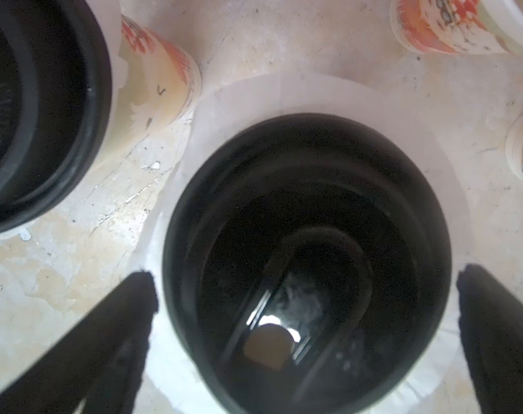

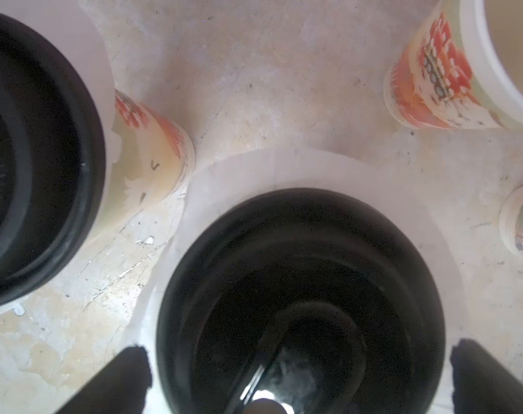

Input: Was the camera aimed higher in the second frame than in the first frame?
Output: Yes.
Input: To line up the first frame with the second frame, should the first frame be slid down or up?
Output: Down.
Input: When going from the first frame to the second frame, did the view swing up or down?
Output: Up.
